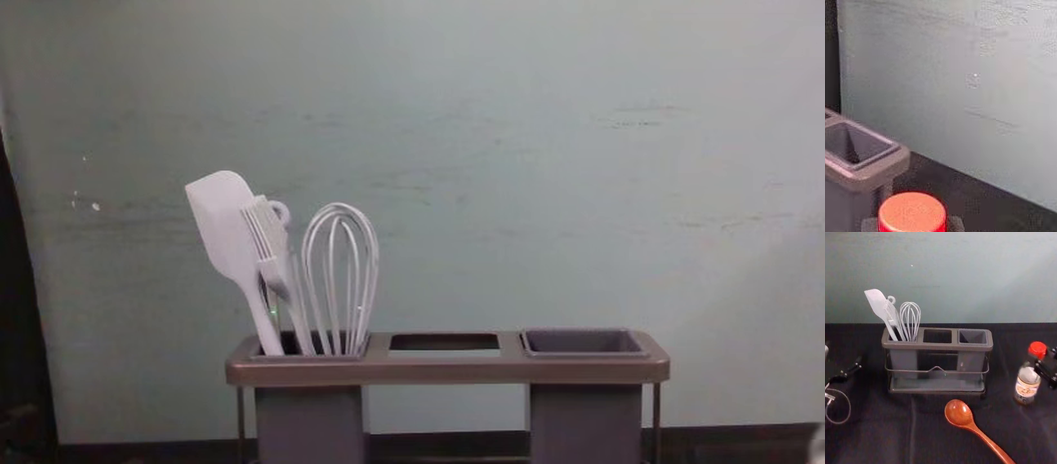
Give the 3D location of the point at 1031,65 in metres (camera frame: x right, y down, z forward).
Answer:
(0.178, -0.102, 0.796)

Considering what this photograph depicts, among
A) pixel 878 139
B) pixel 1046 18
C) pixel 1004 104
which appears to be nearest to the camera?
pixel 878 139

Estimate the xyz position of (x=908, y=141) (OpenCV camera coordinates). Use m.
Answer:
(-0.090, 0.069, 1.047)

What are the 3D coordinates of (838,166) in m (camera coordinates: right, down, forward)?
(-0.073, 0.036, 0.272)

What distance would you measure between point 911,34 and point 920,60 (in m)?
0.07

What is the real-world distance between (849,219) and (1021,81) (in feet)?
1.96

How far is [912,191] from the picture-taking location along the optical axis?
54.0 cm

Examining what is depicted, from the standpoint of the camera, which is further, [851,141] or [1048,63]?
[1048,63]

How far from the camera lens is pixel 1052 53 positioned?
766mm

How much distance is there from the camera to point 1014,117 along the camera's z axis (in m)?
0.86

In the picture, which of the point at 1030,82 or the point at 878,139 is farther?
the point at 1030,82

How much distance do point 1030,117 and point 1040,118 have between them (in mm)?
20

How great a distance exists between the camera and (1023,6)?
2.497ft

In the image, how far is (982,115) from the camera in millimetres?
897

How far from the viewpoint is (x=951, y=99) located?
0.93 m

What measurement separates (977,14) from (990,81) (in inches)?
5.73

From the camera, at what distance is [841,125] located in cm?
33.2

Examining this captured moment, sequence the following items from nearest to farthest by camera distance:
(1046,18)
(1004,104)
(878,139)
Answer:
(878,139), (1046,18), (1004,104)

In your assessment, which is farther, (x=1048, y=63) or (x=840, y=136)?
(x=1048, y=63)

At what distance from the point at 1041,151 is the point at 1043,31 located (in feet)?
0.83

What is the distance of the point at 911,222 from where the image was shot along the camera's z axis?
0.442 feet

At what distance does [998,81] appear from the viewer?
33.26 inches

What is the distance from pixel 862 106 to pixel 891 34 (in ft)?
0.82
